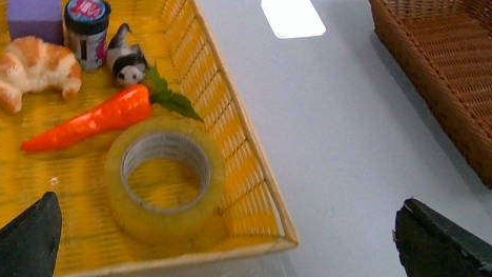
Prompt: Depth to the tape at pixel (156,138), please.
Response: Around 41.2 centimeters.

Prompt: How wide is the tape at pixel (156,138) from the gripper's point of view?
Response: Maybe 10.7 centimeters.

